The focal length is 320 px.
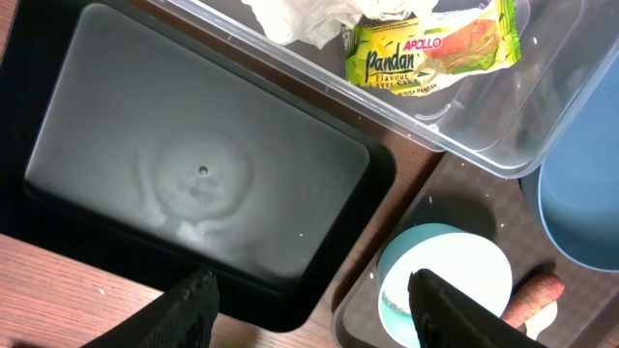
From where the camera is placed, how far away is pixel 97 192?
264 millimetres

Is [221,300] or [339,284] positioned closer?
[221,300]

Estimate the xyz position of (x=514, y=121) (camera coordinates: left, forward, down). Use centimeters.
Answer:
(-13.2, 20.3, -3.5)

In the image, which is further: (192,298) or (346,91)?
(346,91)

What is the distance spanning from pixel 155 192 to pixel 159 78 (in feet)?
0.312

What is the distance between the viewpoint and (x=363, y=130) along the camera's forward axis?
0.271m

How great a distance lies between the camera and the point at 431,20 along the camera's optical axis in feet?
0.774

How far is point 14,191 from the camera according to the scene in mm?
251

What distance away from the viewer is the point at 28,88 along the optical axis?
0.745 ft

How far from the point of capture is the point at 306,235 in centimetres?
29.3

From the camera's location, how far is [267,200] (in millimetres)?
280

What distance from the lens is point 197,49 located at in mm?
240

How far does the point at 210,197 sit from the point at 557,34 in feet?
0.919

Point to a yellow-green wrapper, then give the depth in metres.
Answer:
(435, 48), 0.245 metres

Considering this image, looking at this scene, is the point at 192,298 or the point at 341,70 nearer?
the point at 192,298

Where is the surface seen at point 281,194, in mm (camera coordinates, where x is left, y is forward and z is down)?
(27, 280, 18)

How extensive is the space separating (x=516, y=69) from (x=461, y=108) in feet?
0.172

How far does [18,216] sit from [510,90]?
0.383 meters
